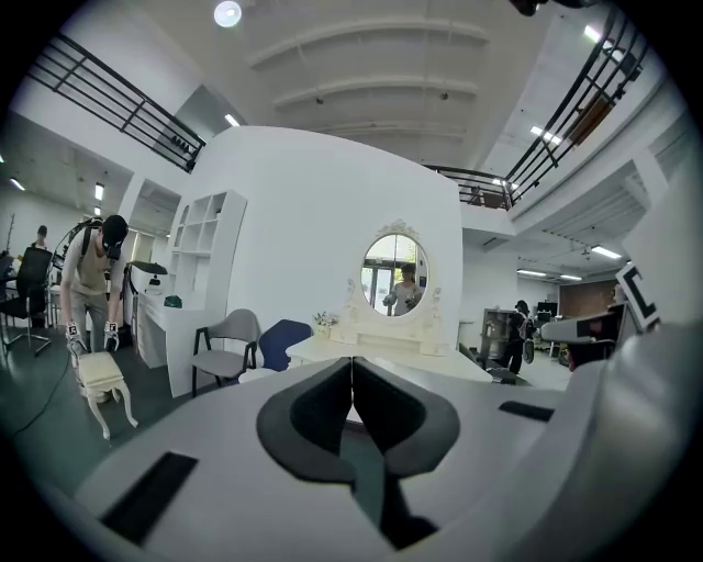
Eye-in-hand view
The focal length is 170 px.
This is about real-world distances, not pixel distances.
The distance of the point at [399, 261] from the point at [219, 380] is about 184.3 centimeters.
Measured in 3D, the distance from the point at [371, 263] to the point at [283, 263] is 72.0 centimeters.
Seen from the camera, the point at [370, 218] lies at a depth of 120.4 centimeters.
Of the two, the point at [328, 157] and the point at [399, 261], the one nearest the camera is the point at [399, 261].
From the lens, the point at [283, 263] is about 131.9 centimeters away.
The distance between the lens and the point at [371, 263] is 115.2 centimeters.
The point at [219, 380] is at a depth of 112.9 centimeters.
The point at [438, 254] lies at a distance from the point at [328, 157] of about 131.3 centimeters.
